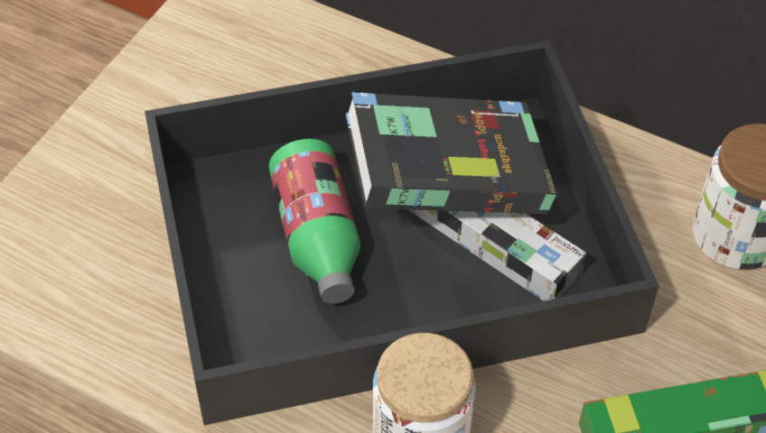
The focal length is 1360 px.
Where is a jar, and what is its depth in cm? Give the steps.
Position in the image: (424, 387)
Opposite edges: (373, 382), (474, 382)
Size in pixels = 474 - 373 = 101 px
Physical size ≈ 7.9 cm
Distance = focal length · physical size / size in pixels = 1360 · 7.9 / 101 = 106.4 cm
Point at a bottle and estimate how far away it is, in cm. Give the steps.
Position in the image: (316, 216)
Opposite edges: (284, 230), (351, 212)
Size in pixels = √((351 - 284)² + (230 - 212)²) = 69 px
Physical size ≈ 6.2 cm
Distance = focal length · physical size / size in pixels = 1360 · 6.2 / 69 = 122.2 cm
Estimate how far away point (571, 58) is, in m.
1.701
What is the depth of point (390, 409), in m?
1.060
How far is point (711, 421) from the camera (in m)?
1.121
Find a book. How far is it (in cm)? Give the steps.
Position in the image: (448, 154)
Opposite edges: (353, 150), (543, 156)
Size in pixels = √((543 - 353)² + (156 - 150)²) = 190 px
Physical size ≈ 17.4 cm
Distance = focal length · physical size / size in pixels = 1360 · 17.4 / 190 = 124.5 cm
